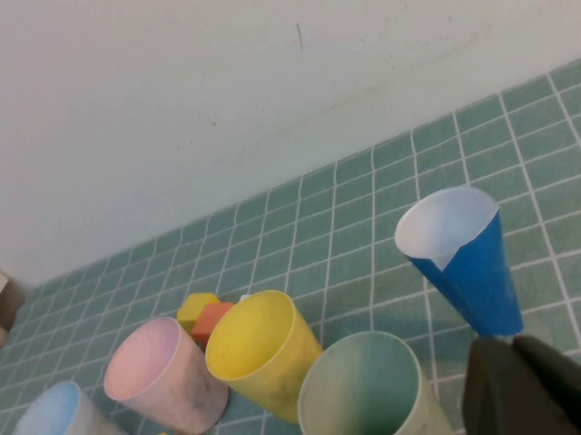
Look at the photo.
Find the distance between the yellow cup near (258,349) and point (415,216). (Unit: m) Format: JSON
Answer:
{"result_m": 0.190}
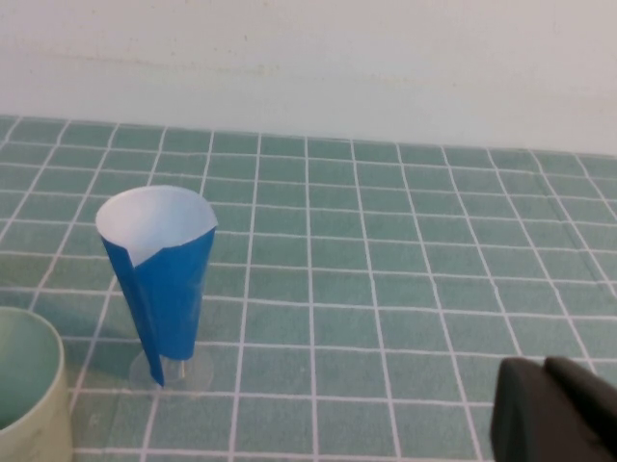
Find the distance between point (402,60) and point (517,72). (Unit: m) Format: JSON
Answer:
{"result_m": 0.115}
